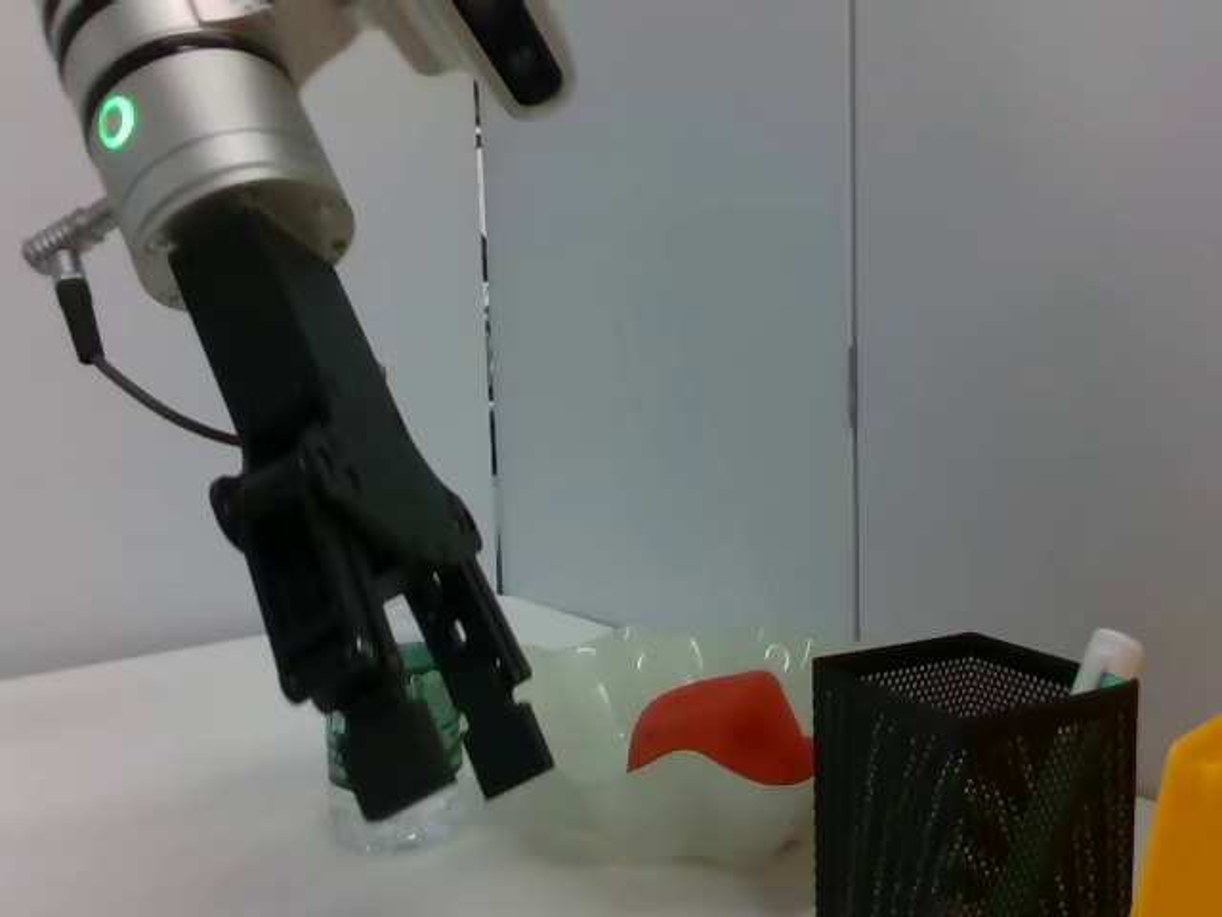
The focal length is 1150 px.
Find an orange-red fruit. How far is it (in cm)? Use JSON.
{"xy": [718, 732], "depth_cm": 49.2}
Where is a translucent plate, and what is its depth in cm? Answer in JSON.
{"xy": [631, 795], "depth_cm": 44.9}
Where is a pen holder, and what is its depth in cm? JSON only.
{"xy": [965, 784], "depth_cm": 33.0}
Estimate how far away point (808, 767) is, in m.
0.498
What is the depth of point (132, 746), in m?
0.651
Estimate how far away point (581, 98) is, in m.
0.847
